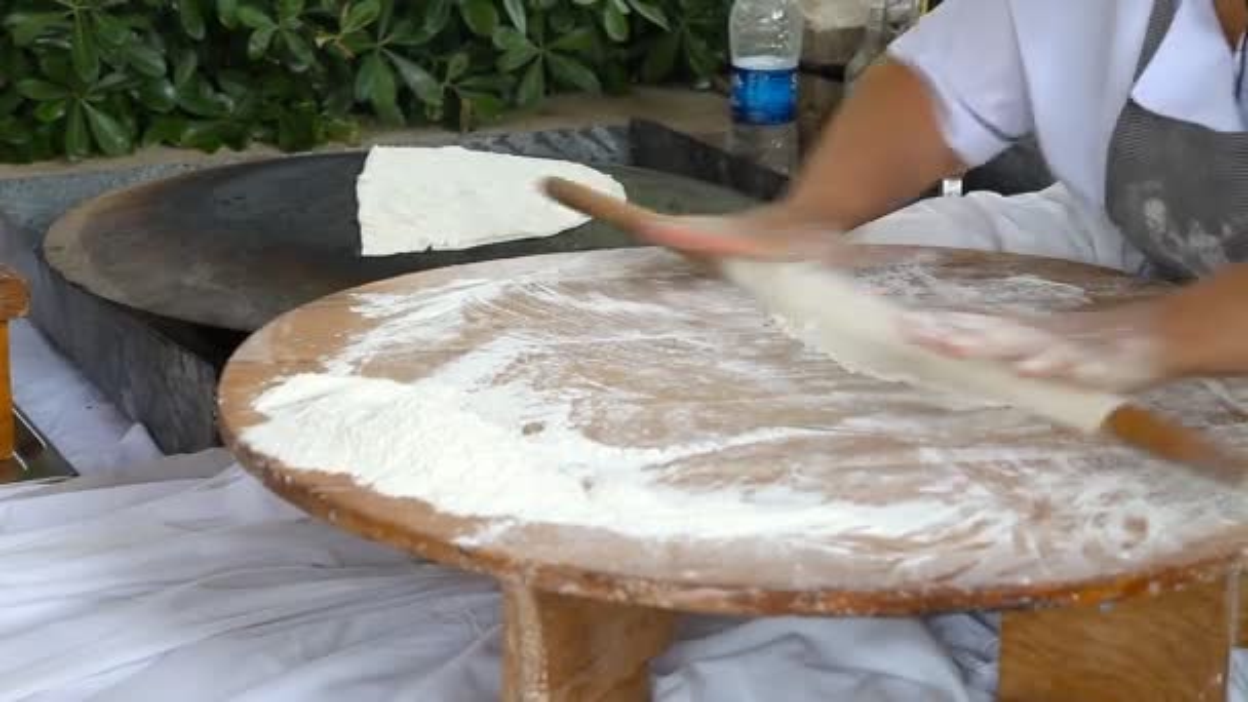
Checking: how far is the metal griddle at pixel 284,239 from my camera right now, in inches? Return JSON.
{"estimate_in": 87.3}
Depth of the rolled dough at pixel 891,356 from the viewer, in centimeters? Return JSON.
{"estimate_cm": 149.7}
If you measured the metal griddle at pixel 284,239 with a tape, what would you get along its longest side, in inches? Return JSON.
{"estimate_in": 24.2}
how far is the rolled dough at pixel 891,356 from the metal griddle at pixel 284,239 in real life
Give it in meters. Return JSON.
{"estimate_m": 0.860}
